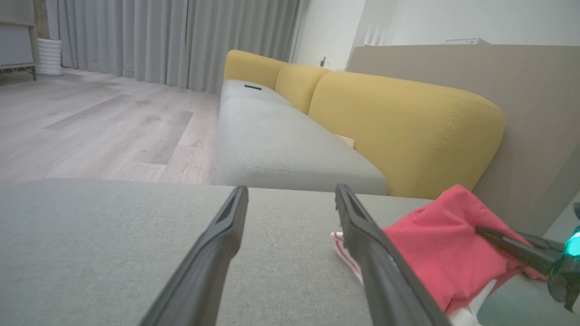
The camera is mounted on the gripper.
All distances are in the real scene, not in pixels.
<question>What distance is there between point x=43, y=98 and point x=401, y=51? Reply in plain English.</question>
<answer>The 3D distance between point x=43, y=98 and point x=401, y=51 comes to 2.61 m.</answer>
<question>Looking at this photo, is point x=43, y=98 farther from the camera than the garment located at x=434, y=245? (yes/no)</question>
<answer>yes</answer>
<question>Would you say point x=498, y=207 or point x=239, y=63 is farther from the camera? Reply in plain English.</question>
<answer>Out of point x=498, y=207 and point x=239, y=63, the one further from the camera is point x=239, y=63.</answer>
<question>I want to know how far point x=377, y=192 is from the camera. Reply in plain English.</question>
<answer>In this image, the depth of point x=377, y=192 is roughly 0.77 m.</answer>
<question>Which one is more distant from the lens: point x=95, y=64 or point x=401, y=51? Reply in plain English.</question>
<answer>Of point x=95, y=64 and point x=401, y=51, the more remote from the camera is point x=95, y=64.</answer>
